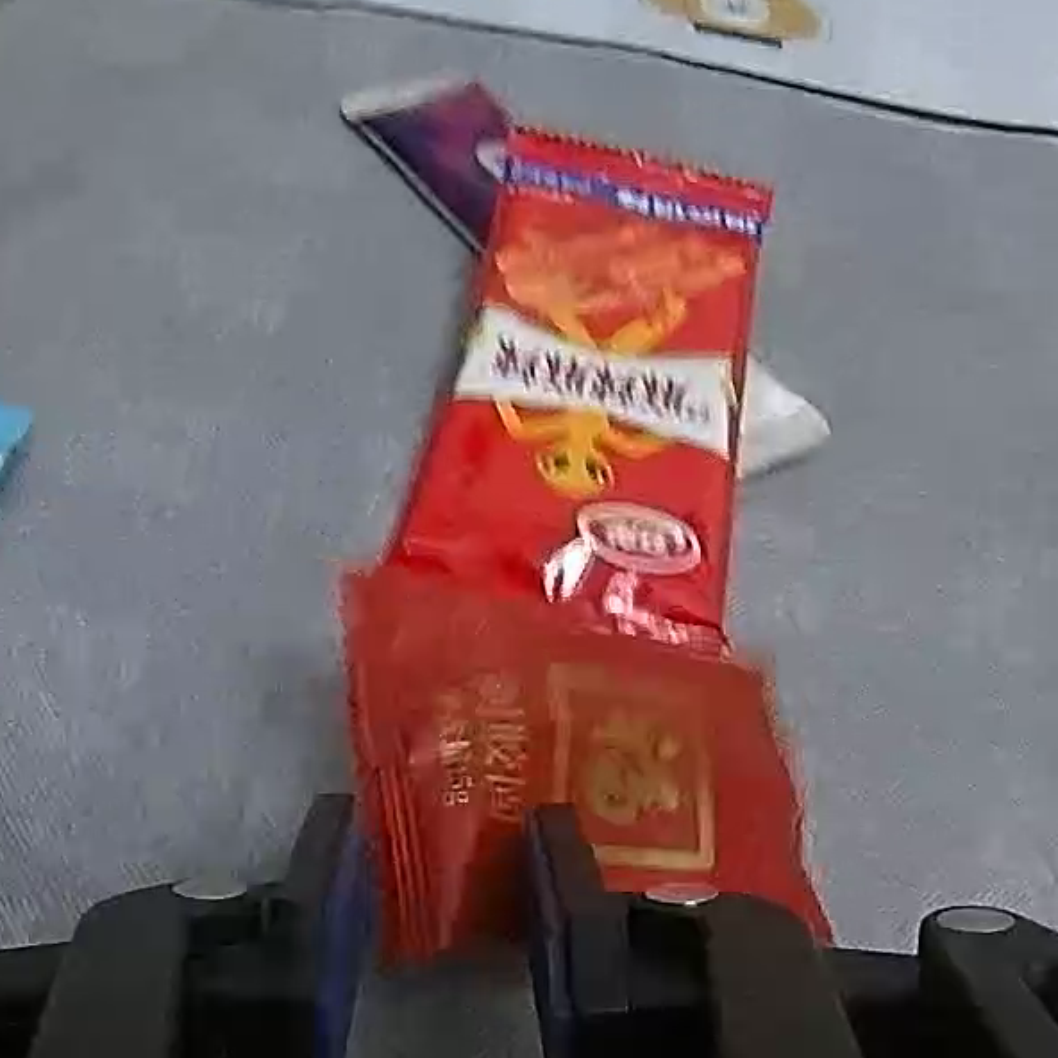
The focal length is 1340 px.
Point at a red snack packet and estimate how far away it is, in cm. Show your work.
Pixel: (574, 469)
Endpoints: (464, 345), (736, 420)
Span in pixels = √((736 - 464)² + (420 - 345)²) = 282 px
Real span ≈ 5.6 cm
Depth = focal length · real span / span in pixels = 1340 · 5.6 / 282 = 26.6 cm
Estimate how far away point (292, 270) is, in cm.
30.0
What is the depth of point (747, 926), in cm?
9.4
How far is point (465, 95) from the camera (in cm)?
35.2
